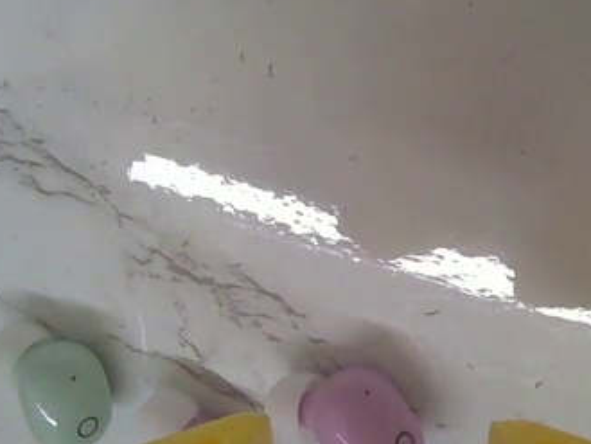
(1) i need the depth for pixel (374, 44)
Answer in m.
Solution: 0.097 m
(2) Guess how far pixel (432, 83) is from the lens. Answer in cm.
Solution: 9.6 cm
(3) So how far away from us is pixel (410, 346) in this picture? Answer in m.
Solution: 0.118 m
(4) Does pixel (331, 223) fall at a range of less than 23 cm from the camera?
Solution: yep
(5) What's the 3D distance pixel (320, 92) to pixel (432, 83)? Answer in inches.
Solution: 0.7 in
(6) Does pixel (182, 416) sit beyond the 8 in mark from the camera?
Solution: nope
